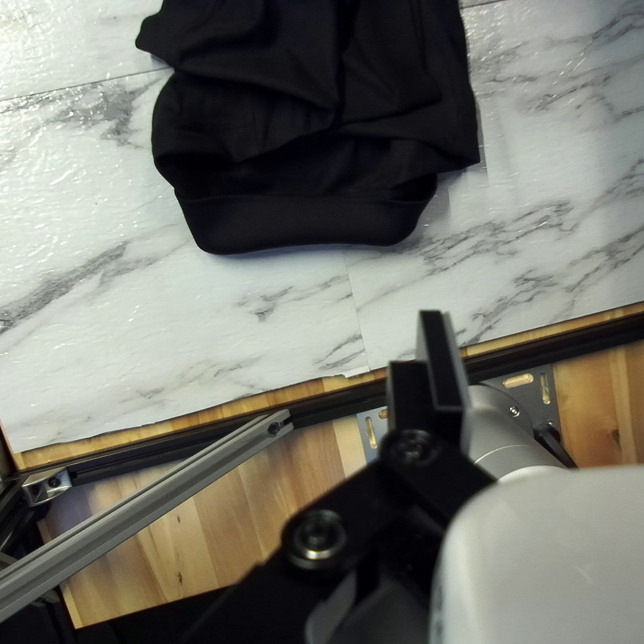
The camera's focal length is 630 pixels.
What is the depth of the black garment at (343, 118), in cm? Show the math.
True span ≈ 25.1 cm
Edges: (153, 129), (475, 111)
Apparent span = √((475 - 153)² + (129 - 111)²) = 323 px
Depth = focal length · true span / apparent span = 630 · 25.1 / 323 = 49.0 cm
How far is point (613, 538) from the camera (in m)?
0.07
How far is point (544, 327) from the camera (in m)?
0.57
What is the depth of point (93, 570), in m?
0.56
